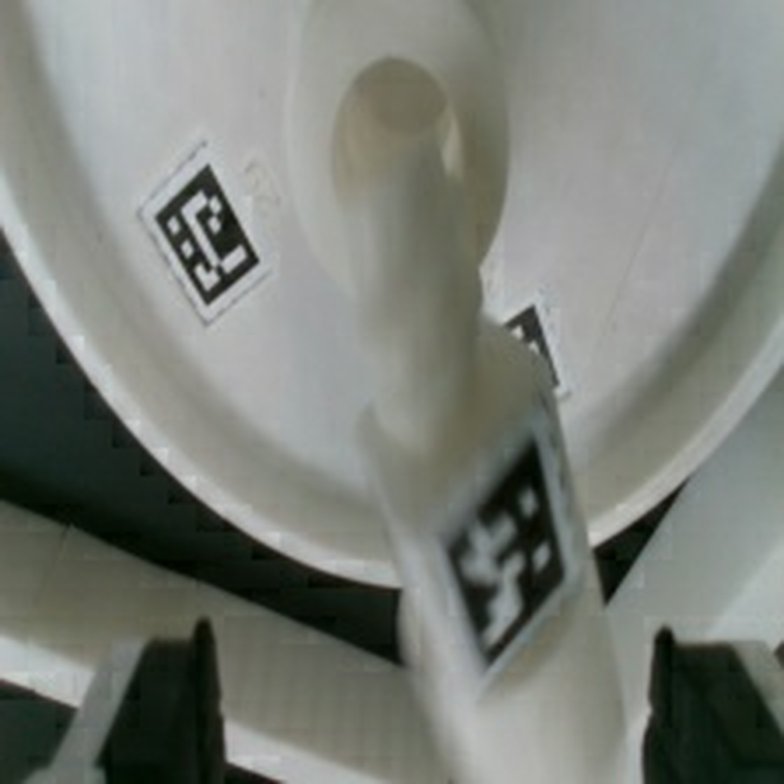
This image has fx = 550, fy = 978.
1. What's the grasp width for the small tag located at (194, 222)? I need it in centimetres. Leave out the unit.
2.2
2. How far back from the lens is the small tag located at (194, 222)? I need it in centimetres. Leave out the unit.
14.6
